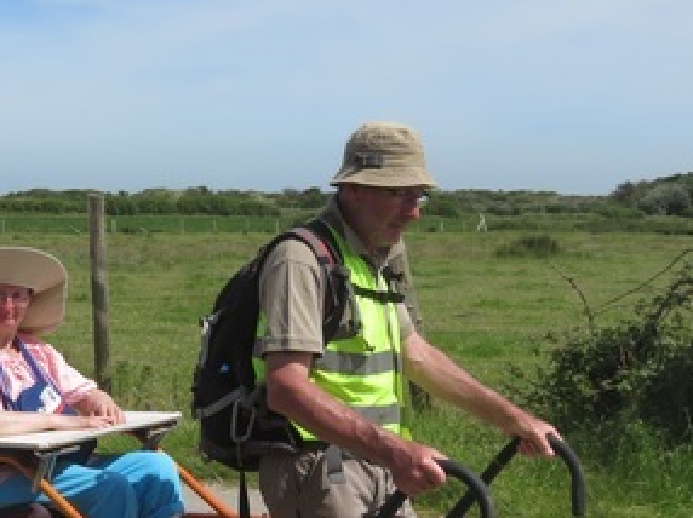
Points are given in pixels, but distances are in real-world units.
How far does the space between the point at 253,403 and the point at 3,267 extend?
1263 mm

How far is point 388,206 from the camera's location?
382 centimetres

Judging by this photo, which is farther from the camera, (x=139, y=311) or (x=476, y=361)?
(x=139, y=311)

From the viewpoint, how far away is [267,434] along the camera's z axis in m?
3.80

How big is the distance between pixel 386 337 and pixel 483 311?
781 inches

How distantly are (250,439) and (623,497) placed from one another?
13.4 ft

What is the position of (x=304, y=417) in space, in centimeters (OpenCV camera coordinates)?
(-11, 41, 354)

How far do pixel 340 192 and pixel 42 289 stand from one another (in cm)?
135

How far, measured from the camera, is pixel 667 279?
938 cm

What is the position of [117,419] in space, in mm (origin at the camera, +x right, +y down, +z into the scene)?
(-768, 542, 4491)

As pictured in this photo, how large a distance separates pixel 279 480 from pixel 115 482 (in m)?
0.65

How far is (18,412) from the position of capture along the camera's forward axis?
439 centimetres

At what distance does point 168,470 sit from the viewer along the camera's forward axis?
4300 millimetres

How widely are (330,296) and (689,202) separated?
1125 cm

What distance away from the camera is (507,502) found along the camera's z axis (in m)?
7.38

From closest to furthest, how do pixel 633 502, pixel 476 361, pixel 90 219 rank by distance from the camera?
pixel 633 502
pixel 90 219
pixel 476 361

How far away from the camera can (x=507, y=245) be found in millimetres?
39680

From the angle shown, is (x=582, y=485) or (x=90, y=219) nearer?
(x=582, y=485)

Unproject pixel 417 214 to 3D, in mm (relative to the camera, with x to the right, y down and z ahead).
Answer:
(197, -125, 3822)

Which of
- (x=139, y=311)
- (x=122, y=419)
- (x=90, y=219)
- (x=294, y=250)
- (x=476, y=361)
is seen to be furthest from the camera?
(x=139, y=311)

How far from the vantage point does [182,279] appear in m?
31.0

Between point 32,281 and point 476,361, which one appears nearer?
point 32,281

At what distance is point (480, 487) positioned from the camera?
3.39 m
